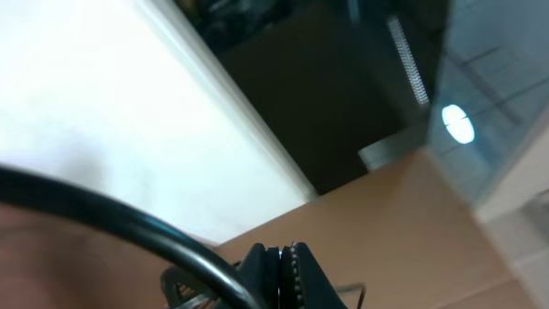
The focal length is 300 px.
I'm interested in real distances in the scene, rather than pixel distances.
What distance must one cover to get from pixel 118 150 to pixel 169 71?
0.19 meters

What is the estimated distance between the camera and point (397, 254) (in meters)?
0.85

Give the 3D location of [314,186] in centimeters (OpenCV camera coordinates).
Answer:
(13.8, 10.7, 103.1)

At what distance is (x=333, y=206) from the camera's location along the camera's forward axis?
3.206 ft

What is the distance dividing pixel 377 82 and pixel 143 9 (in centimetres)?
61.3

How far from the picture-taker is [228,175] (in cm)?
72.1

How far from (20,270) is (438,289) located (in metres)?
0.89

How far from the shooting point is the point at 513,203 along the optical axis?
2.22 metres

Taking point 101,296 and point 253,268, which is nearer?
point 253,268

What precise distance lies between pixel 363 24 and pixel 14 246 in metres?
0.74

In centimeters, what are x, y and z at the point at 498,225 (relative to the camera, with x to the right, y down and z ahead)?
(222.4, 70.0, 292.2)

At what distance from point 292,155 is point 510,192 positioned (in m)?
1.78

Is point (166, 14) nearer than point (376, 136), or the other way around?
point (166, 14)

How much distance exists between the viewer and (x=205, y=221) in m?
0.88

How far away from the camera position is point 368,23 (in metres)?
0.64

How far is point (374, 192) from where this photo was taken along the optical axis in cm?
94.6

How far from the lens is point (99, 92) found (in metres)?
0.42

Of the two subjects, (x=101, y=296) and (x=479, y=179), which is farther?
(x=479, y=179)

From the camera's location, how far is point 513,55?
102.2 cm

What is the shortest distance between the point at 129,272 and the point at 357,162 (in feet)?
2.39

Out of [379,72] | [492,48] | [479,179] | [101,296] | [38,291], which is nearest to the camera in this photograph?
[38,291]

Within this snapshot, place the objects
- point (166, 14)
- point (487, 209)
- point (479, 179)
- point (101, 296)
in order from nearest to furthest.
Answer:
point (166, 14), point (101, 296), point (479, 179), point (487, 209)

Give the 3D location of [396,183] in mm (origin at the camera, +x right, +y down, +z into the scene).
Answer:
(381, 89, 932)
